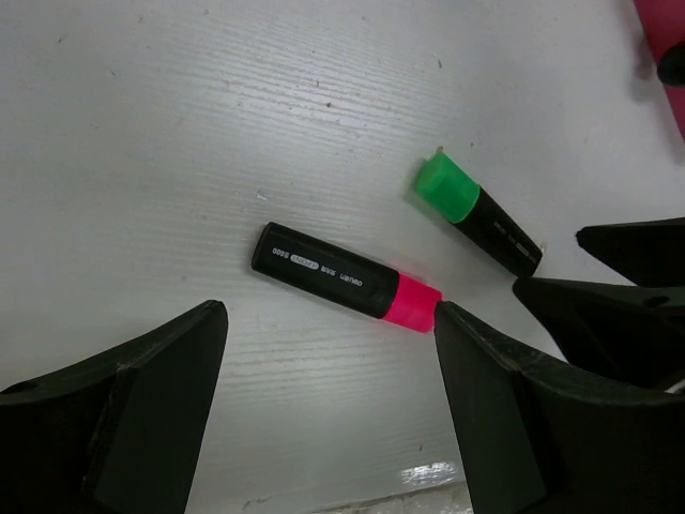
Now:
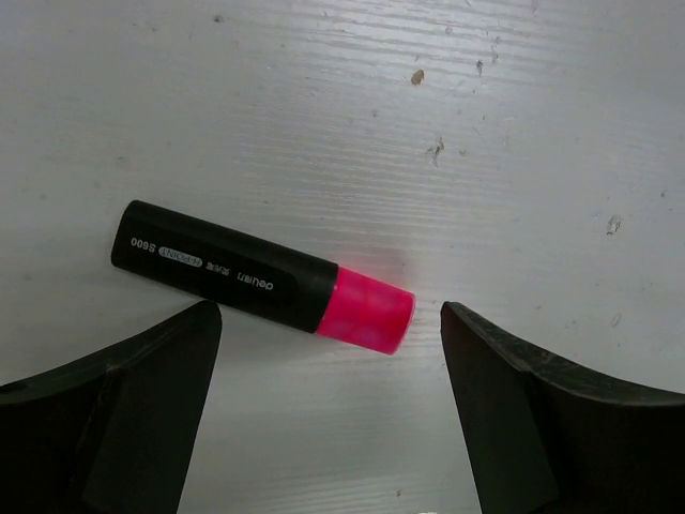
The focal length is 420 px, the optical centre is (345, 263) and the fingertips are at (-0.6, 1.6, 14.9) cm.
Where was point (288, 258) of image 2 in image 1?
[370, 266]
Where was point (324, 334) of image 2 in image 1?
[388, 320]
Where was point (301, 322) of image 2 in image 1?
[375, 311]
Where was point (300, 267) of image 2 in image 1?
[376, 272]
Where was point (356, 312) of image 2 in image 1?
[410, 303]
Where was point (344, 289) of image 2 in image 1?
[403, 287]
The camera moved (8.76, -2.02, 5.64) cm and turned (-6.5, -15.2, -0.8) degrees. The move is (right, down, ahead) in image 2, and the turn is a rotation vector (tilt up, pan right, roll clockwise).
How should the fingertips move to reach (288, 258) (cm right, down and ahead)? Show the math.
Same point in image 1: (370, 266)
Lens distortion: small
With the camera's turn undone = (370, 266) rotated by (6.5, 15.2, 0.8) degrees = (487, 218)
Shift in x = 487 - 288 = 199 px
Pixels from centre = 487 - 345 = 142 px
Depth = (focal length * move right - pixels from centre * move ahead) / shift = (420 * 8.76 - 142 * 5.64) / 199 = (3679.2 - 800.88) / 199 = 2878.32 / 199 = 14.5 cm
Right of the camera = (x - centre x) * depth / focal length = (288 - 345) * 14.5 / 420 = -2.0 cm
Down from the camera = (y - centre y) * depth / focal length = (258 - 263) * 14.5 / 420 = -0.2 cm
Offset = (right, down, depth) - fingertips = (-2.0, -0.2, 14.5) - (-0.6, 1.6, 14.9) = (-1.4, -1.8, -0.4) cm
Would the fingertips close on that exact spot? maybe
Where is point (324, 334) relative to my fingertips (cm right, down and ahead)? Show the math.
Same point in image 1: (388, 320)
Lens distortion: small
With the camera's turn undone = (388, 320) rotated by (6.5, 15.2, 0.8) degrees = (505, 275)
Shift in x = 505 - 324 = 181 px
Pixels from centre = 505 - 345 = 160 px
Depth = (focal length * move right - pixels from centre * move ahead) / shift = (420 * 8.76 - 160 * 5.64) / 181 = (3679.2 - 902.4) / 181 = 2776.8 / 181 = 15.3 cm
Right of the camera = (x - centre x) * depth / focal length = (324 - 345) * 15.3 / 420 = -0.8 cm
Down from the camera = (y - centre y) * depth / focal length = (334 - 263) * 15.3 / 420 = 2.6 cm
Offset = (right, down, depth) - fingertips = (-0.8, 2.6, 15.3) - (-0.6, 1.6, 14.9) = (-0.2, 1.0, 0.4) cm
Would the fingertips close on that exact spot? yes
